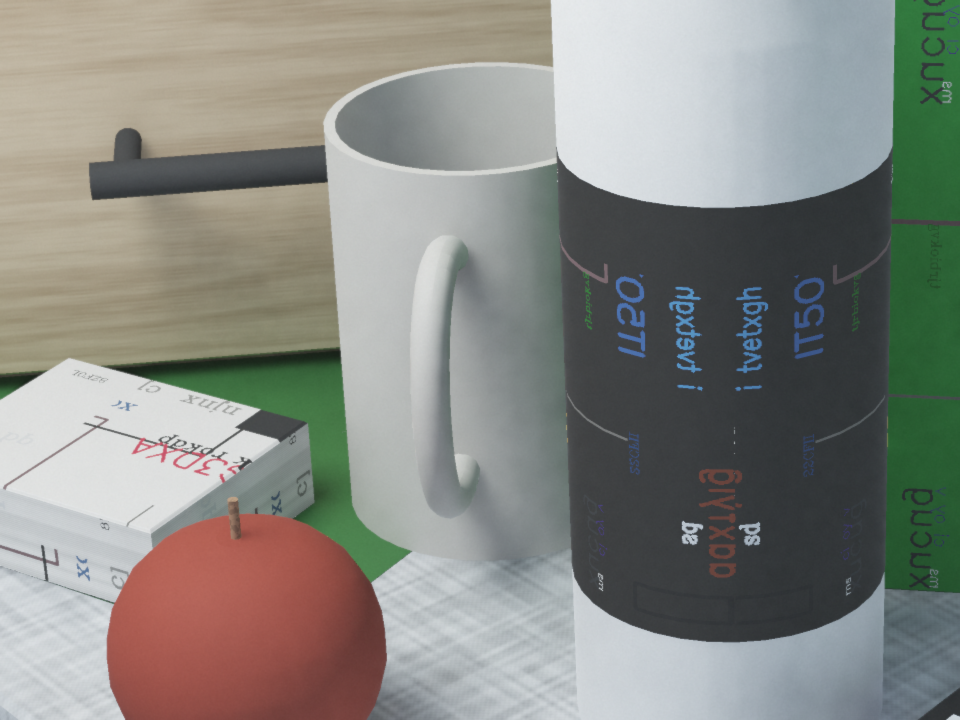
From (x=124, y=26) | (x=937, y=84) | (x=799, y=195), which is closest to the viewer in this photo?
(x=799, y=195)

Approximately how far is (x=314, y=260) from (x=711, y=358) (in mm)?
265

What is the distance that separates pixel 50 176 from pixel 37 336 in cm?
5.3

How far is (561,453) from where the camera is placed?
78.2cm

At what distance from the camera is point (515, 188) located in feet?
2.441

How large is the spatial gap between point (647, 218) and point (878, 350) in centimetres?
6.9

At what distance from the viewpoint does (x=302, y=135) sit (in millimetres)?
867

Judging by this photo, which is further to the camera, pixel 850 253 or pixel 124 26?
pixel 124 26

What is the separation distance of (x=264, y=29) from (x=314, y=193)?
2.14 inches

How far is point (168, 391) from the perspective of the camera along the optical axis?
832mm

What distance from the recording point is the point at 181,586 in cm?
67.4

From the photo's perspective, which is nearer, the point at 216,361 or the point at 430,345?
the point at 430,345

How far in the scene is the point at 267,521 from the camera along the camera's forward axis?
0.694 m

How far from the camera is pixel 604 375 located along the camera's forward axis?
659 millimetres

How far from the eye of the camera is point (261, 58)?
85.5 cm

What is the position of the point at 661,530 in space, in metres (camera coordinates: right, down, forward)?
(0.042, 0.039, 0.666)

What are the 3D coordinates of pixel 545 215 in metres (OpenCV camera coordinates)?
(0.017, -0.037, 0.750)
